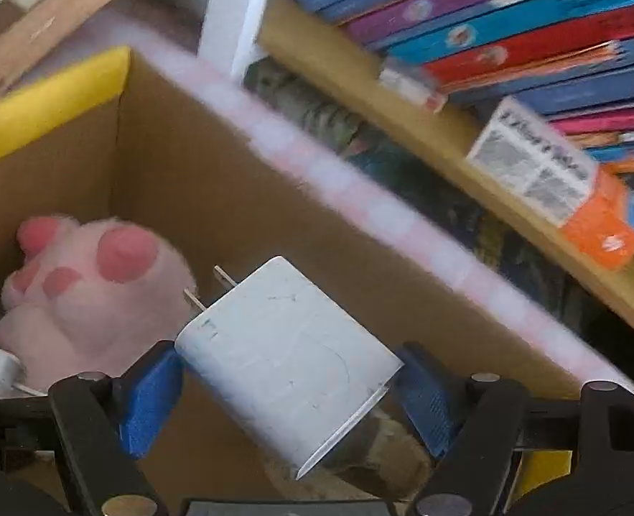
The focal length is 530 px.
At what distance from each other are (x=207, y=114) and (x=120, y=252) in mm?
63

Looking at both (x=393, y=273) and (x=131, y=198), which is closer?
(x=393, y=273)

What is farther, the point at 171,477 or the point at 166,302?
the point at 171,477

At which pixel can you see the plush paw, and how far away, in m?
(89,286), 0.181 m

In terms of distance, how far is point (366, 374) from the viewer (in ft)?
0.44

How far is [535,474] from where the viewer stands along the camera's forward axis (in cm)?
16.5

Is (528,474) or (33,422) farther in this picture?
(528,474)

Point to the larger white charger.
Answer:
(286, 365)

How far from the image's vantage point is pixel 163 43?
16.13 inches

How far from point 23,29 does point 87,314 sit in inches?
9.32

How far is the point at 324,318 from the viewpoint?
143 mm

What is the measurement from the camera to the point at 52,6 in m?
0.30

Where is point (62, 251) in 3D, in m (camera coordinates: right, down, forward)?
(-0.100, -0.002, 0.194)

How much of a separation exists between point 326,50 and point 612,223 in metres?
0.26

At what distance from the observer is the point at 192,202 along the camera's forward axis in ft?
0.76

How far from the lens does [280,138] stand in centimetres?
38.2

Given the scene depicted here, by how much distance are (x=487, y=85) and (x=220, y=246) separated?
0.26m

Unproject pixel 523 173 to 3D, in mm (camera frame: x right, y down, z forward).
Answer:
(146, -58, 356)

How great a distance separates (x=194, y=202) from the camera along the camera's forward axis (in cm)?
23.0
